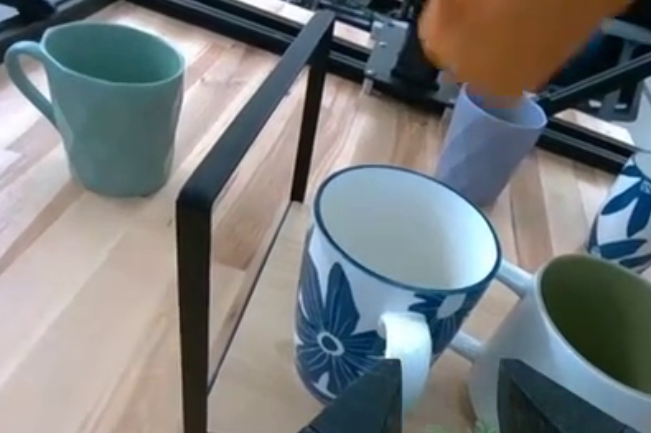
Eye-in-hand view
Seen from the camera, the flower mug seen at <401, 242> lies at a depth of 9.8 inches.
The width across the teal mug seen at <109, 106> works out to 4.4 inches.
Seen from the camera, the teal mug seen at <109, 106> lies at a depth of 13.6 inches.
